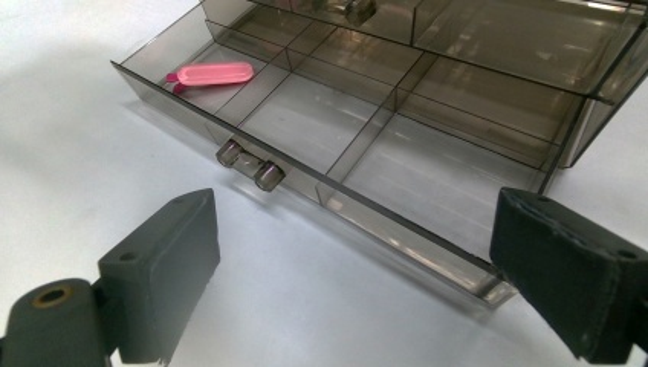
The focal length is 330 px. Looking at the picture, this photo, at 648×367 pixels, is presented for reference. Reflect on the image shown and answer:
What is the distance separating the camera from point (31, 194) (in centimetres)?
18.2

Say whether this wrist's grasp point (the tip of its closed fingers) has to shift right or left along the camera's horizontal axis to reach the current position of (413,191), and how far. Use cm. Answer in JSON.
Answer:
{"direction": "right", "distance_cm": 3.2}

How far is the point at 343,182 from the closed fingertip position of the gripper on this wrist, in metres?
0.048

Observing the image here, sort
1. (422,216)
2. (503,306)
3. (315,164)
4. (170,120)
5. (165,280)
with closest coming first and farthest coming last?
(165,280), (503,306), (422,216), (315,164), (170,120)

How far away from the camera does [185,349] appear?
0.415 ft

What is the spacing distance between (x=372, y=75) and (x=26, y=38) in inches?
11.81

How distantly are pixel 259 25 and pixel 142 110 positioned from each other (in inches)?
3.88

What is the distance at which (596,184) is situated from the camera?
0.465ft

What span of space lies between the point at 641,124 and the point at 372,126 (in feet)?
0.413

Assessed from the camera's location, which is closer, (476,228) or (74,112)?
(476,228)

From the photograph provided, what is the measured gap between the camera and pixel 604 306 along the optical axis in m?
0.057

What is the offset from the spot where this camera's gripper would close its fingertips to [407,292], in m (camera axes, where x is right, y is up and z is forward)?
(0.023, -0.036, 0.015)

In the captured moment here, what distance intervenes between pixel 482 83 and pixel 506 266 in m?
0.129

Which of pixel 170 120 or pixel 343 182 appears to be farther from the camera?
pixel 170 120

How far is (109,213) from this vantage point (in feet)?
0.550

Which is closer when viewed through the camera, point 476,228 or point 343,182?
point 476,228

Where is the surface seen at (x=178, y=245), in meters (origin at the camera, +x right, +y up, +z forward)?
(-0.031, -0.013, 0.070)

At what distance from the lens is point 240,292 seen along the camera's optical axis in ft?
0.447

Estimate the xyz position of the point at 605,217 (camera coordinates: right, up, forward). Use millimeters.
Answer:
(114, -14, 133)

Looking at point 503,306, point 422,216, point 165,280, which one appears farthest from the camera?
point 422,216

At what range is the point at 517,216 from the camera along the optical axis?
3.00 inches

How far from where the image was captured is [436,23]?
0.136 meters

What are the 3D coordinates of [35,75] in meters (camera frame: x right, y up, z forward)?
(-0.217, 0.081, 0.249)

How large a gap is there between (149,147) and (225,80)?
61 millimetres

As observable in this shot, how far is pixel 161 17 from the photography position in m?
0.271

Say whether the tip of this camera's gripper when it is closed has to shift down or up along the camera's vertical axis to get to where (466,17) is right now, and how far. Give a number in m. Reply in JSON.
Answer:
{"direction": "up", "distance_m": 0.071}

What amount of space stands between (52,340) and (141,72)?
20.2cm
